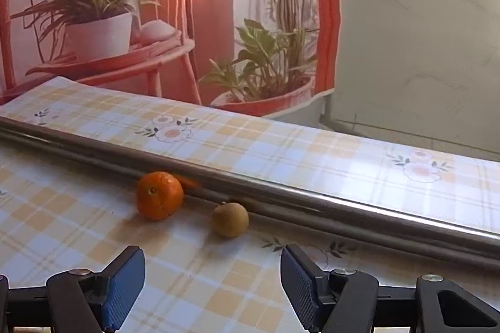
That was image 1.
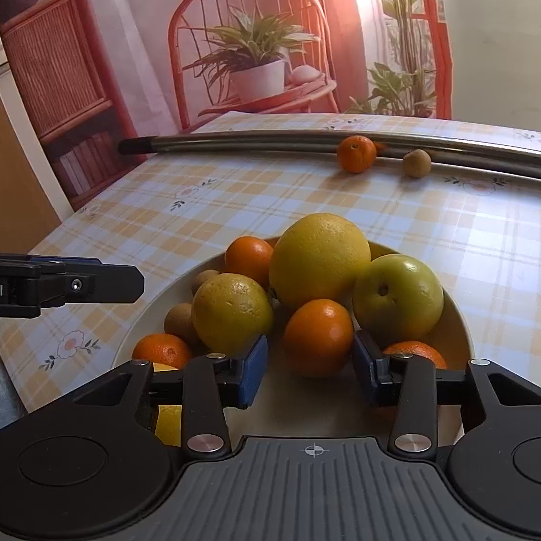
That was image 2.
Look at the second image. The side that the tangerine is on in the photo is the right.
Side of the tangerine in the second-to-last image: left.
